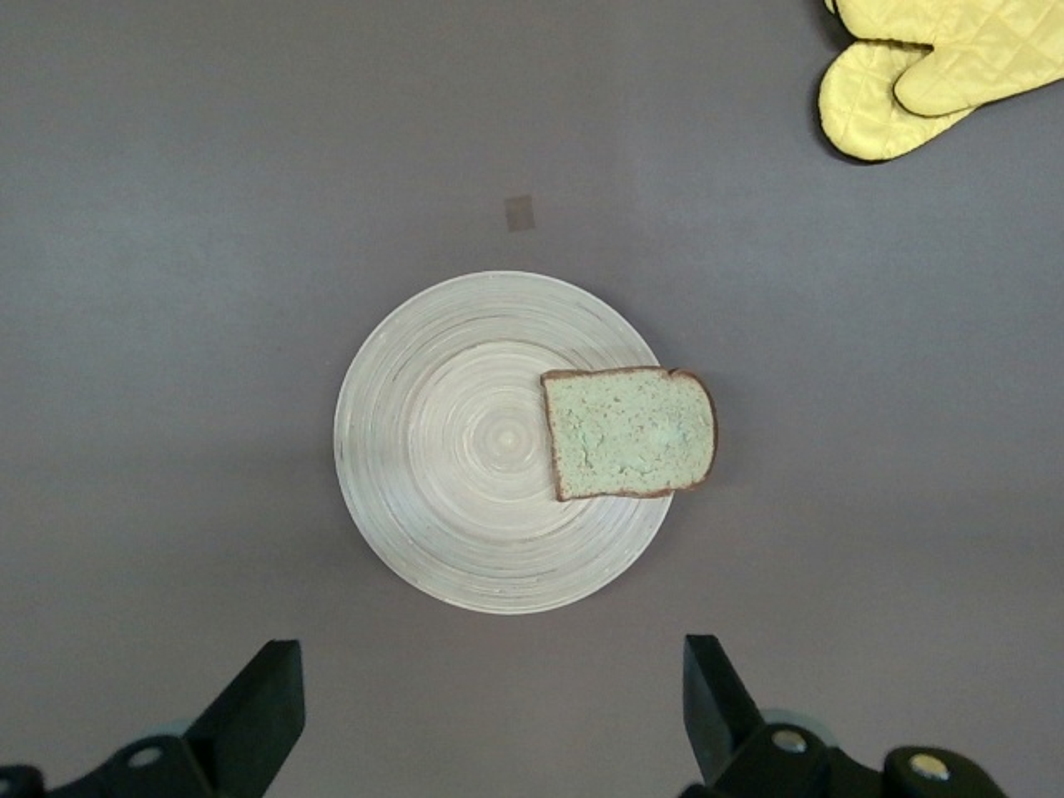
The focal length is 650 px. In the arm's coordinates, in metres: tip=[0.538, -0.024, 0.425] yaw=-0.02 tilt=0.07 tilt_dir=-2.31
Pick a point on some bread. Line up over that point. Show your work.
Bread: pixel (634, 431)
Where the gripper would land: (545, 414)
Error right in the image ≈ 0.074 m
Error up in the image ≈ -0.013 m
Image right, in the arm's axes = (cos(yaw), sin(yaw)) = (cos(-0.02), sin(-0.02)) = (1.000, -0.020)
Image up, in the arm's axes = (-sin(yaw), cos(yaw)) = (0.020, 1.000)
Move = error right * image right + error up * image up = 0.074 * (1.000, -0.020) + (-0.013) * (0.020, 1.000) = (0.074, -0.014) m
New position = tip + move = (0.538, -0.024) + (0.074, -0.014) = (0.612, -0.038) m
Length of the move = sqrt(0.074^2 + (-0.014)^2) = 0.075 m
Already lined up (within 0.02 m)? 0.075 >= 0.02, so no
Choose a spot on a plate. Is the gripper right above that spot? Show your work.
Plate: pixel (441, 441)
Where the gripper would land: (545, 414)
Error right in the image ≈ -0.096 m
Error up in the image ≈ -0.027 m
Image right, in the arm's axes = (cos(yaw), sin(yaw)) = (cos(-0.02), sin(-0.02)) = (1.000, -0.020)
Image up, in the arm's axes = (-sin(yaw), cos(yaw)) = (0.020, 1.000)
Move = error right * image right + error up * image up = -0.096 * (1.000, -0.020) + (-0.027) * (0.020, 1.000) = (-0.097, -0.025) m
New position = tip + move = (0.538, -0.024) + (-0.097, -0.025) = (0.441, -0.049) m
Length of the move = sqrt((-0.097)^2 + (-0.025)^2) = 0.100 m
Lined up (within 0.02 m)? 0.100 >= 0.02, so no
